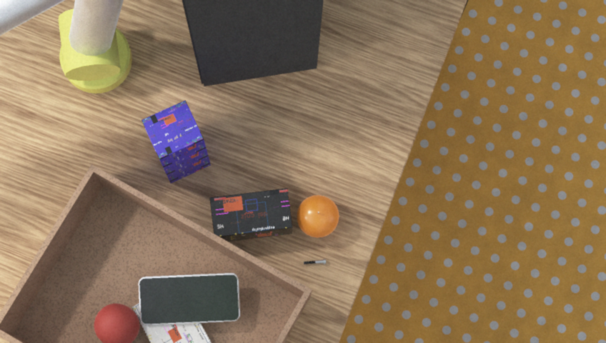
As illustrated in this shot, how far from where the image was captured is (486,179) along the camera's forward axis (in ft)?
9.209

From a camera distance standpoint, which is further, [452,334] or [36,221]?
[452,334]

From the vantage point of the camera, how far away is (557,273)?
2769mm

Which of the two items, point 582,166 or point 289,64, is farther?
point 582,166

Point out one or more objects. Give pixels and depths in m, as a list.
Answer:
- phone (189, 299): 2.049 m

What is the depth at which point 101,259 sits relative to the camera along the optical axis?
2.101 metres

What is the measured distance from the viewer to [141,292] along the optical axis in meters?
2.049

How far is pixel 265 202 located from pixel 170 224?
173 mm

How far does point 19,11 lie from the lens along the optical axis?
5.549ft

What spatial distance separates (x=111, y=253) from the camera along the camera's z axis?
210.3 centimetres

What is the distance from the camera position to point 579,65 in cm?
286.1

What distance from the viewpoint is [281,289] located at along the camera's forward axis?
6.877 feet

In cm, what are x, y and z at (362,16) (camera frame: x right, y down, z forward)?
(10.3, -26.6, 219.3)

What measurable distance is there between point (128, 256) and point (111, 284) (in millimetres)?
53

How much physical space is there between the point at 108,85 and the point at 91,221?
228mm

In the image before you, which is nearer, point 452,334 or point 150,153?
point 150,153

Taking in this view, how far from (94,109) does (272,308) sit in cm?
45.0

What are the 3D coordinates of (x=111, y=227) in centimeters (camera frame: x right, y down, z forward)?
(-31.6, 9.3, 211.2)
